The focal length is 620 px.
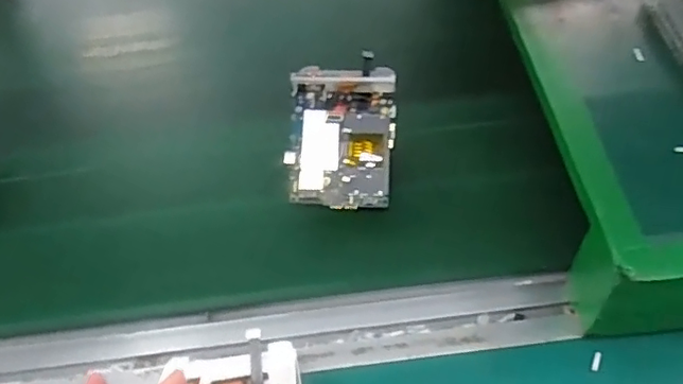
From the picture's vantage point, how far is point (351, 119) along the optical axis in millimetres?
436

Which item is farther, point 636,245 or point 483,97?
point 483,97

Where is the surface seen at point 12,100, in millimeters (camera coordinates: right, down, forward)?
(-311, -87, 590)

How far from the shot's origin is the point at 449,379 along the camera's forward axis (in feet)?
1.19

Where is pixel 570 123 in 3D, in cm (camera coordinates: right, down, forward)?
(13.2, -3.9, 36.0)

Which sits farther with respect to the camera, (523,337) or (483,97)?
(483,97)

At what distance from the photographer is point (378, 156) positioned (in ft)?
1.41

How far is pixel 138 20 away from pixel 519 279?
1.564 feet

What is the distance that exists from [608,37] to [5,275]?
1.525 feet

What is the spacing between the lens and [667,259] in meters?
0.31

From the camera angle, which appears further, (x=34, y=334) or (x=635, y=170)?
(x=34, y=334)

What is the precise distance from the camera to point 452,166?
0.49m

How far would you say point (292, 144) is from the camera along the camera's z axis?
0.44 metres

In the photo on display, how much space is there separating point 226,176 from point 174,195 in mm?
68

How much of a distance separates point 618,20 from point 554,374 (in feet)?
0.79

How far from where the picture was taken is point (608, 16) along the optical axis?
0.43m

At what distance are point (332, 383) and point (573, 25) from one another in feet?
0.93

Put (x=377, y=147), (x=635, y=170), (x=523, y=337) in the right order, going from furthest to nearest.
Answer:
(x=377, y=147) > (x=523, y=337) > (x=635, y=170)

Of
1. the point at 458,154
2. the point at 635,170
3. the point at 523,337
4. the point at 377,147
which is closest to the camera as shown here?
the point at 635,170

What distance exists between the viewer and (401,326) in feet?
1.31

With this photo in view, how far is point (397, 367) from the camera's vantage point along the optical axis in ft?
1.21

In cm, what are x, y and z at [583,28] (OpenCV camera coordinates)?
(16.4, -11.1, 42.2)

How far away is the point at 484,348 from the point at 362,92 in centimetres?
19.0
